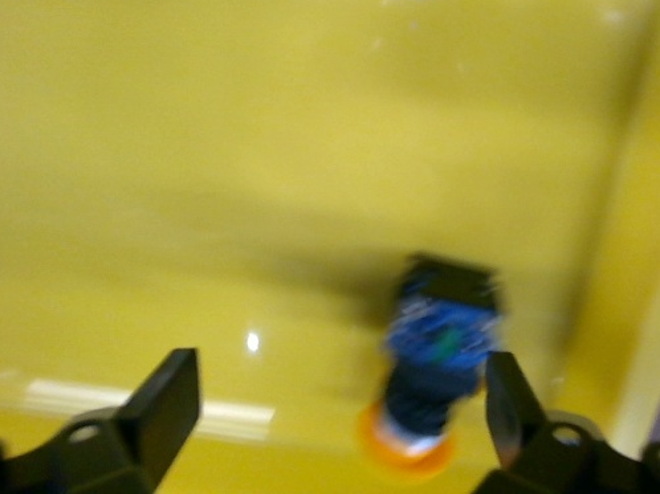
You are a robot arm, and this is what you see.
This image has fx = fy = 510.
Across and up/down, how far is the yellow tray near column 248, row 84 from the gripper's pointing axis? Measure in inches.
left by 1.4 inches and up by 3.5 inches
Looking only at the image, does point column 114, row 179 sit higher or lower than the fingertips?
higher
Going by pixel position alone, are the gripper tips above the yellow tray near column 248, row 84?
no
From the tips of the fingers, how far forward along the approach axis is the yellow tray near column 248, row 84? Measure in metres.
around 0.020 metres
